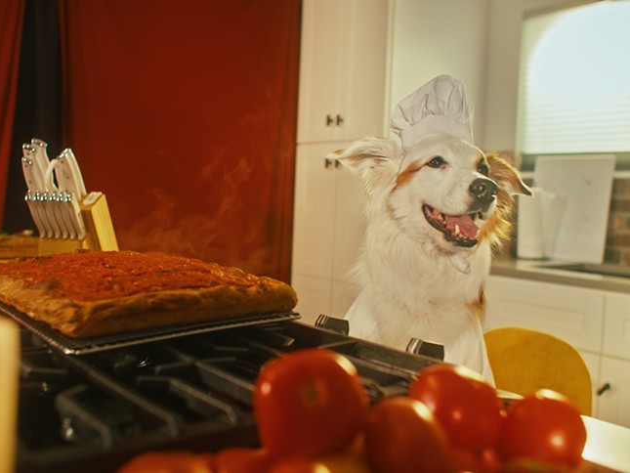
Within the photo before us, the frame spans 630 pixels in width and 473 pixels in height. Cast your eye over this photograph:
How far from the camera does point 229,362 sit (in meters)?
0.73

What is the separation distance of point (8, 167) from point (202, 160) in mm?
1066

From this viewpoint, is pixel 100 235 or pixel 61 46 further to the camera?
pixel 61 46

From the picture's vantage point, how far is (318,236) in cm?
340

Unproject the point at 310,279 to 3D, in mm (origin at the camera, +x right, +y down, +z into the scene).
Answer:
(-30, 252, 3444)

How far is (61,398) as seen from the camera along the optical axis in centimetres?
54

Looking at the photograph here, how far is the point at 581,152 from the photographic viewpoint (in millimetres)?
3273

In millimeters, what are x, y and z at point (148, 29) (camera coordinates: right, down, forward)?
(-895, -1114, 3107)

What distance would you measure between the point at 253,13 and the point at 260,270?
158 centimetres

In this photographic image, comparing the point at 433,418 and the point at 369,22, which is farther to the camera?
the point at 369,22

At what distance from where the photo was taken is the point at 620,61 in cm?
312

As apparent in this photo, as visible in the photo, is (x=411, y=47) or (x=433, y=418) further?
(x=411, y=47)

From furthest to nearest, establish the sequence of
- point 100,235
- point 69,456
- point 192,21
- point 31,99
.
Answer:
point 192,21, point 31,99, point 100,235, point 69,456

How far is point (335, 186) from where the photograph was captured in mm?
3302

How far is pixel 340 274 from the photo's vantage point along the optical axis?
3.23 m

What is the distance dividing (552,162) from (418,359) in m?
2.86

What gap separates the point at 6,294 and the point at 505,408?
834mm

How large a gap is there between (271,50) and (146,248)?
144 cm

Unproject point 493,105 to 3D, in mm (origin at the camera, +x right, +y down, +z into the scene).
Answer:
(1086, -799, 3553)

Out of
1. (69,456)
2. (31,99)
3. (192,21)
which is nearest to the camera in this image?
(69,456)

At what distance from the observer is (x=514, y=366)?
1.77m

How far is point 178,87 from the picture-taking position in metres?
3.25

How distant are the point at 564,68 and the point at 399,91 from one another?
1146 mm
